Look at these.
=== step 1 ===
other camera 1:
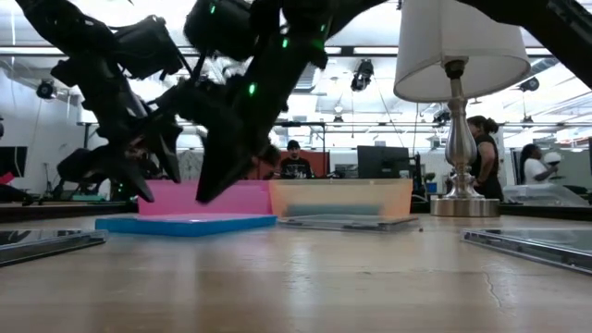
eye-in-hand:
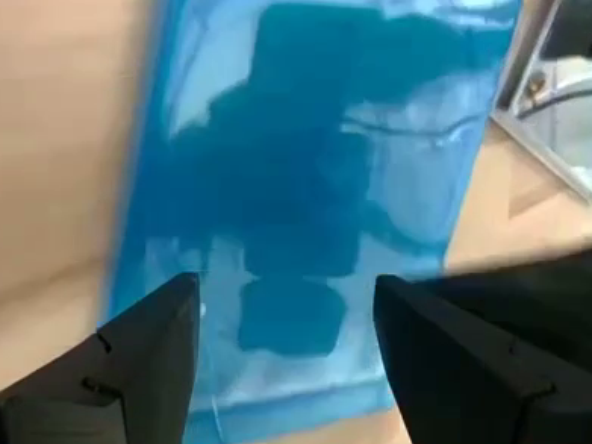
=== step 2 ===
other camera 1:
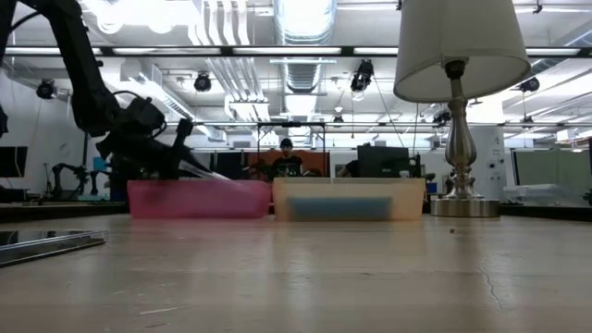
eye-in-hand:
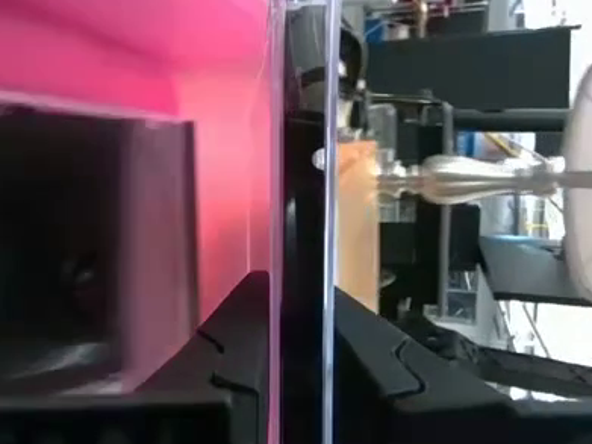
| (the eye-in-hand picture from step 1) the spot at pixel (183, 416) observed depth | 3.6 inches |
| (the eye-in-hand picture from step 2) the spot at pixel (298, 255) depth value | 2.9 inches |
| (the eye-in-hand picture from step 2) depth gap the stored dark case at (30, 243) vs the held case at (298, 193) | 2.4 inches |
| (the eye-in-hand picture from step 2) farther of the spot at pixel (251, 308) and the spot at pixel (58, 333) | The spot at pixel (58, 333) |
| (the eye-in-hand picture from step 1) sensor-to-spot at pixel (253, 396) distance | 6.9 inches |
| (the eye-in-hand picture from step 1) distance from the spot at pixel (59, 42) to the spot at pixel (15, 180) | 1.3 inches |
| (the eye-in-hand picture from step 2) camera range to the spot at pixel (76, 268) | 6.0 inches |
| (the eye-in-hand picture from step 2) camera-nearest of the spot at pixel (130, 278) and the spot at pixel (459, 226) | The spot at pixel (130, 278) |
